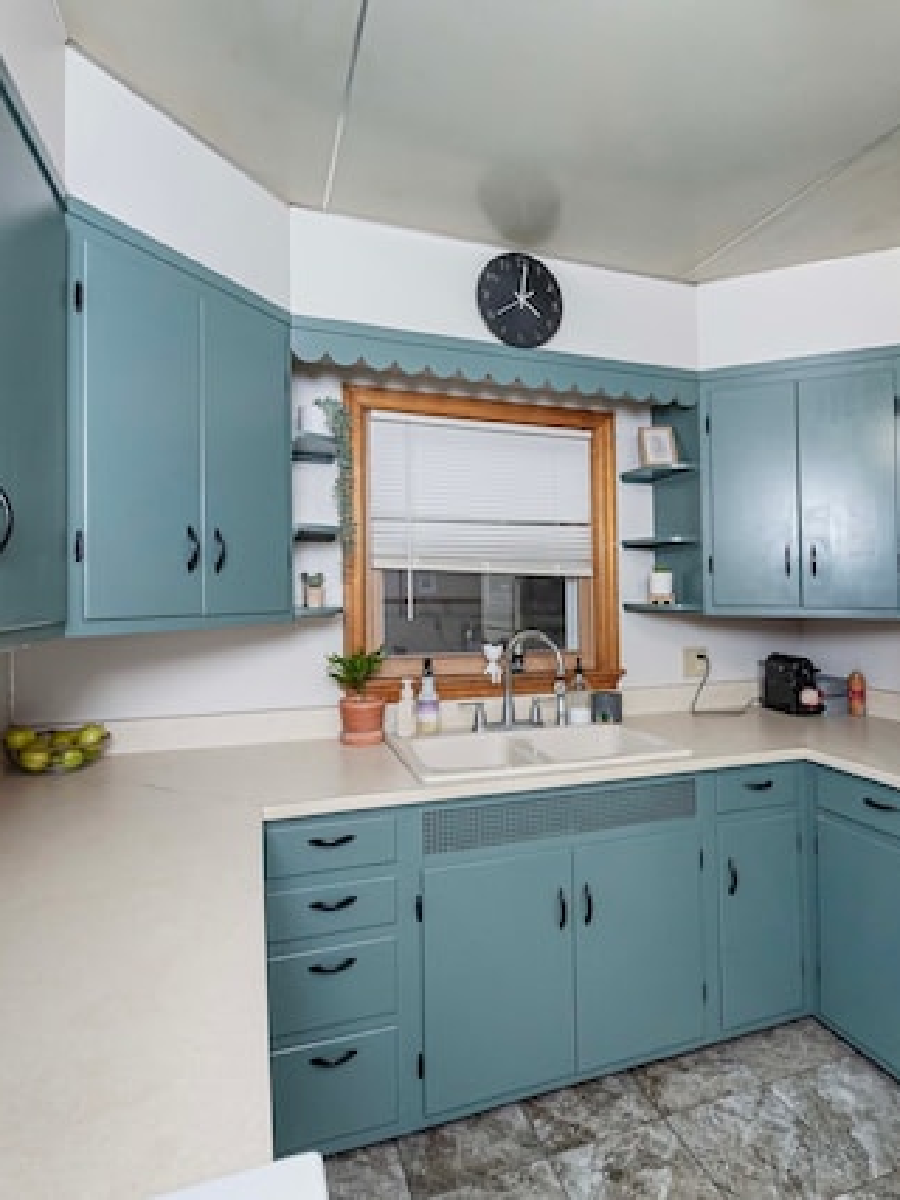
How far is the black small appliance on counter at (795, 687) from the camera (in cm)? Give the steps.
Endpoints: (760, 691), (822, 691)
Real size ≈ 24.3 cm
Size in the image = 822 - 760 = 62 px
Focal length ≈ 670 px
Depth = focal length * real size / size in the image = 670 * 24.3 / 62 = 262.6 cm
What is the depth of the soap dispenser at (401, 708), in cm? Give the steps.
Endpoints: (403, 678), (403, 738)
Real size ≈ 19.7 cm
Size in the image = 738 - 678 = 60 px
Depth = focal length * real size / size in the image = 670 * 19.7 / 60 = 220.0 cm
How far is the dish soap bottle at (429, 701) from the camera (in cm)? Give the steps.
Endpoints: (428, 657), (427, 734)
Real size ≈ 25.4 cm
Size in the image = sqrt((428 - 427)^2 + (734 - 657)^2) = 77 px
Depth = focal length * real size / size in the image = 670 * 25.4 / 77 = 221.0 cm
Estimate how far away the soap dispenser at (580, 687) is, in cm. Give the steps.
Endpoints: (577, 658), (583, 725)
Real size ≈ 24.5 cm
Size in the image = sqrt((583 - 577)^2 + (725 - 658)^2) = 67 px
Depth = focal length * real size / size in the image = 670 * 24.5 / 67 = 245.0 cm
